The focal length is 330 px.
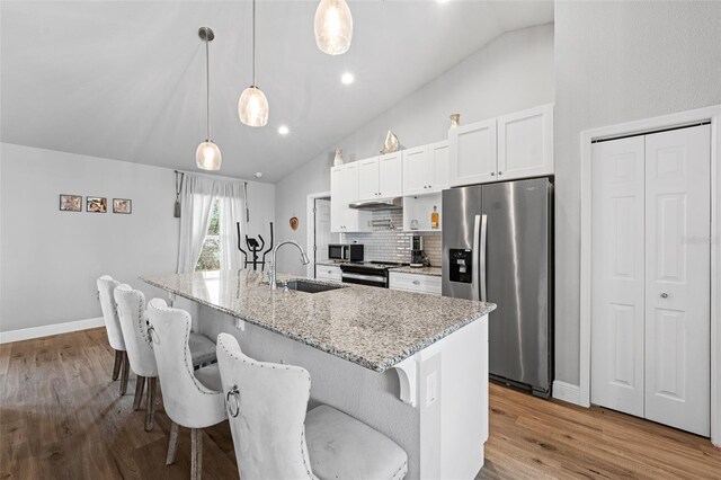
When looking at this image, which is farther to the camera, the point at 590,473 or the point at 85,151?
the point at 85,151

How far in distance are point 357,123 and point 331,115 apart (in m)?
0.49

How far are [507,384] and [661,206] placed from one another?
1.78m

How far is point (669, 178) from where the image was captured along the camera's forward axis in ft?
7.29

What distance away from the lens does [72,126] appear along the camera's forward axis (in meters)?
3.91

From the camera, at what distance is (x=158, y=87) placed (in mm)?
3551

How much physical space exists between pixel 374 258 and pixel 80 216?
4.16 m

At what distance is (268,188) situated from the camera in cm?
663

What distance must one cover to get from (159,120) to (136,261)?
7.24 feet

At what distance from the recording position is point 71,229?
4438 mm

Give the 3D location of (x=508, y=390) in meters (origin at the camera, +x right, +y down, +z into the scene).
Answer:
(1.25, 1.27, 2.75)

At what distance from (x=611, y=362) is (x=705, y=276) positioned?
84cm

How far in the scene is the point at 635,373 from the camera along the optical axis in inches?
92.0

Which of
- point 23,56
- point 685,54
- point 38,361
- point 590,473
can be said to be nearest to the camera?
point 590,473

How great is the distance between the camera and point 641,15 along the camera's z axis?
7.55 feet

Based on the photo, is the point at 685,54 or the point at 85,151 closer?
the point at 685,54

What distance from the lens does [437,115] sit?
4266 mm

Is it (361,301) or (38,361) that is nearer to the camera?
(361,301)

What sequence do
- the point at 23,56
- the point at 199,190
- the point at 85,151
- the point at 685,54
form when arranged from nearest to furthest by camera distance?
the point at 685,54, the point at 23,56, the point at 85,151, the point at 199,190

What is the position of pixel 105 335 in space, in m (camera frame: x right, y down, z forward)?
(-3.40, 1.27, 4.35)

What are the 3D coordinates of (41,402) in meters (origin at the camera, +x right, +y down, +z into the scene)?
(-2.54, 1.30, 2.60)

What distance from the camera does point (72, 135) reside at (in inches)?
160

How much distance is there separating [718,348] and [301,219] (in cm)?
534
